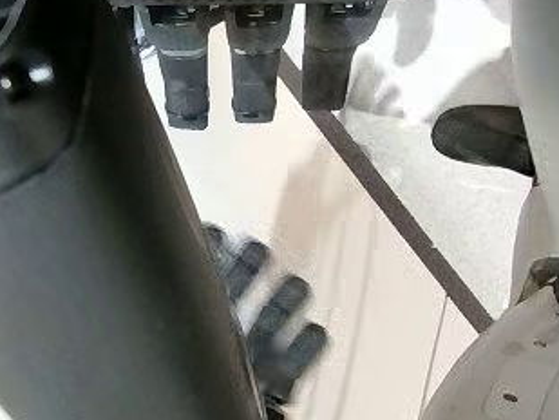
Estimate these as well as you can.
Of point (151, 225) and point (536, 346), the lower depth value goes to point (151, 225).
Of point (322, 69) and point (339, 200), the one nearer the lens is point (322, 69).
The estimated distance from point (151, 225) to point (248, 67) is 0.11 m.
